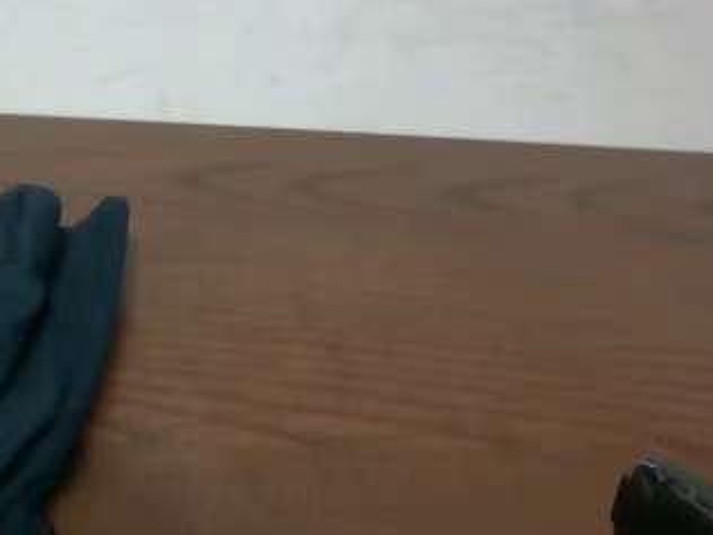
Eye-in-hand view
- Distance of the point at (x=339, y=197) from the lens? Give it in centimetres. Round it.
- 52 cm
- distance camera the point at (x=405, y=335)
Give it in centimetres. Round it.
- 40 cm
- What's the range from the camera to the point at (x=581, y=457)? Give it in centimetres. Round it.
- 34 cm
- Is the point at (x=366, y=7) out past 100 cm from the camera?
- no
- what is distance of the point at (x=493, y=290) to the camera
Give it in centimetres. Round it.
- 44 cm
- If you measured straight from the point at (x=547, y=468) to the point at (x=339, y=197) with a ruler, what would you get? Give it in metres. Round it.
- 0.25 m
